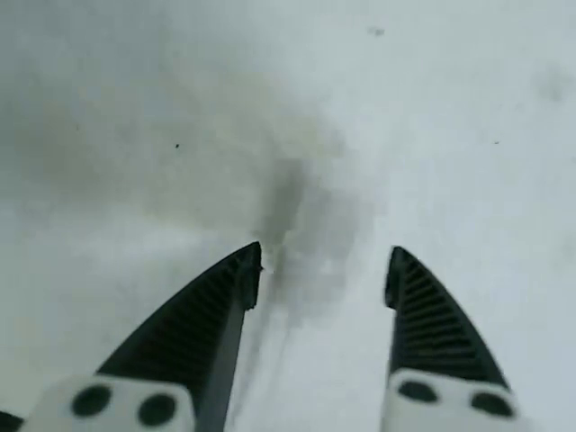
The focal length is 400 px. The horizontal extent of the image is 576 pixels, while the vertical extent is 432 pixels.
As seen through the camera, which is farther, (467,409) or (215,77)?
(215,77)

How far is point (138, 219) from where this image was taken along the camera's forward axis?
13.2 centimetres

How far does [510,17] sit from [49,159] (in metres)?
0.144

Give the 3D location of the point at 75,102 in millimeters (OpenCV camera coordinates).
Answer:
(-64, -33, 119)

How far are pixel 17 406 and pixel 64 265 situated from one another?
0.069m

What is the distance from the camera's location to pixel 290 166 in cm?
12.9

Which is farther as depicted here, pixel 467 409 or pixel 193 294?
pixel 193 294

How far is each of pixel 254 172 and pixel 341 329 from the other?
0.225ft

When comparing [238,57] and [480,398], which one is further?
[238,57]

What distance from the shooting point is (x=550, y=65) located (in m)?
0.124

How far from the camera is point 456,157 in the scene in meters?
0.132

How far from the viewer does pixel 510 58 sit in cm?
12.2

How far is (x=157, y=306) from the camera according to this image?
0.472 feet

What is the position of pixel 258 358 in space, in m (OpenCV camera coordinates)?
(-0.014, 0.054, 0.155)

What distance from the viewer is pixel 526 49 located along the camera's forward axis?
12.2cm

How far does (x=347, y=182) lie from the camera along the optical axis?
132 millimetres

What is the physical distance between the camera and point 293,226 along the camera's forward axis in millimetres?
137

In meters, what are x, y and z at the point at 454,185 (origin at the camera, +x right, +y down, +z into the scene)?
(0.053, -0.010, 0.135)

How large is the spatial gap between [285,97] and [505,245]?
93 millimetres

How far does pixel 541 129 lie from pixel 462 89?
0.100ft

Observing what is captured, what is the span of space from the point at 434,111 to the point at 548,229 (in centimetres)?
6.2
